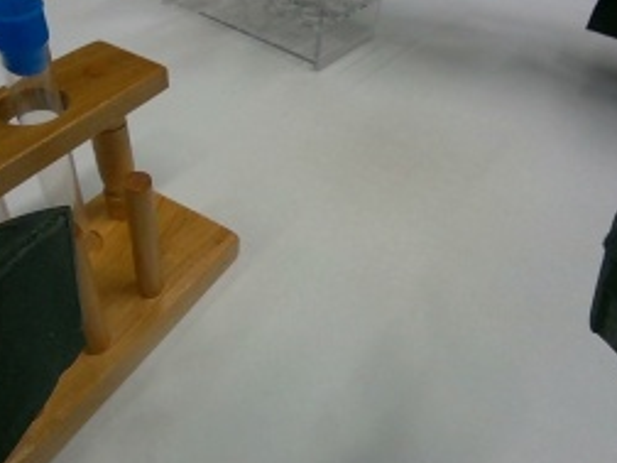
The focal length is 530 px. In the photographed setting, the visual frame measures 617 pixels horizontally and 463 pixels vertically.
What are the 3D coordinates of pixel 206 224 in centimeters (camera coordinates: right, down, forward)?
(-4.5, -0.3, 23.5)

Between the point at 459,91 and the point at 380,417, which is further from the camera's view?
the point at 459,91

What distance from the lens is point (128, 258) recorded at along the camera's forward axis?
0.217m

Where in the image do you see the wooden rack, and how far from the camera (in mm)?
(72, 86), 176 mm

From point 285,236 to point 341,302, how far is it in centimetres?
4.5

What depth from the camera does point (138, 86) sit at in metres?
0.183

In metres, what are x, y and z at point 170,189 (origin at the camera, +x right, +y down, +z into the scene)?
(-0.071, -0.022, 0.270)

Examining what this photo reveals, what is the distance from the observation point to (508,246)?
267 millimetres

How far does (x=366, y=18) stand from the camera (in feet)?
1.330

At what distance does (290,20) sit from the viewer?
0.373m

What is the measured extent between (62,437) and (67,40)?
29.0 centimetres

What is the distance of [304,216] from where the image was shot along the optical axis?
0.267 meters

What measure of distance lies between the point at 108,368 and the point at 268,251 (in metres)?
0.090

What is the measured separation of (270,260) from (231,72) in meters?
0.168

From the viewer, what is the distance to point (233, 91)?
1.110ft

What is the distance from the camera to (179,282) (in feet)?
0.697

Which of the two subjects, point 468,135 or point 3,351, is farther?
point 468,135

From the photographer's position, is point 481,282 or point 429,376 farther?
point 481,282
